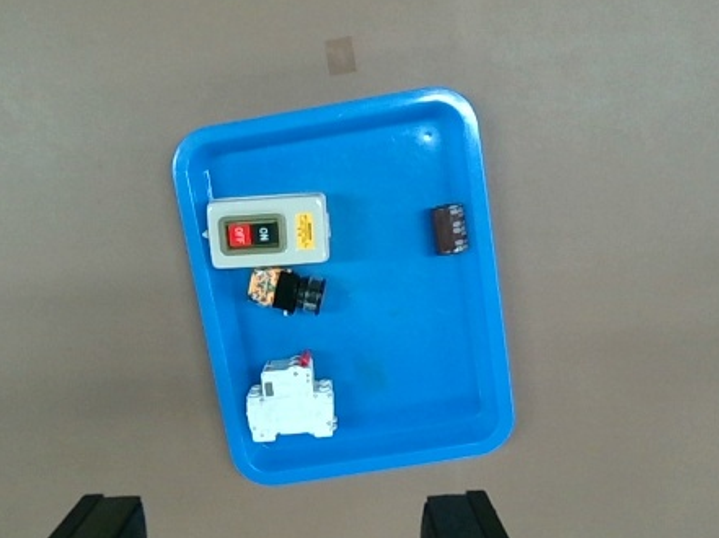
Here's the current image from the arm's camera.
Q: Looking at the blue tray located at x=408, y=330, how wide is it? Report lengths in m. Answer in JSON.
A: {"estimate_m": 0.261}
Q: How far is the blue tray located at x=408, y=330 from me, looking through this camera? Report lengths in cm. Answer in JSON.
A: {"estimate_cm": 59.3}
